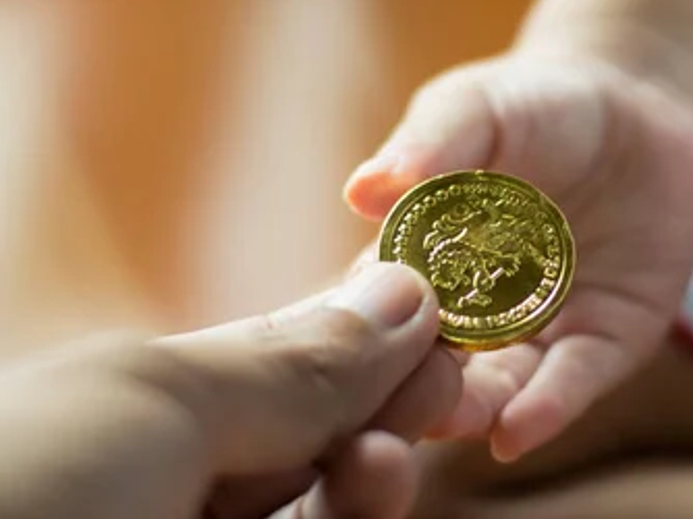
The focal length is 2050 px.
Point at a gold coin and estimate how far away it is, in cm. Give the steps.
Pixel: (484, 254)
Endpoints: (407, 192), (555, 314)
Apparent span = √((555 - 407)² + (314 - 192)²) = 192 px
Real span ≈ 3.7 cm
Distance = focal length · real span / apparent span = 2050 · 3.7 / 192 = 39.5 cm
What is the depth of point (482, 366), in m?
0.411
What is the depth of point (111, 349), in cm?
33.2
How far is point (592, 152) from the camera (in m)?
0.428
